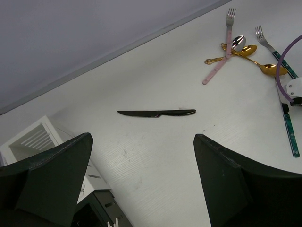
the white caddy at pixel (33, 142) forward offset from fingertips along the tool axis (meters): 0.124
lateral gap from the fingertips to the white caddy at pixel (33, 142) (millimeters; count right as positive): -245
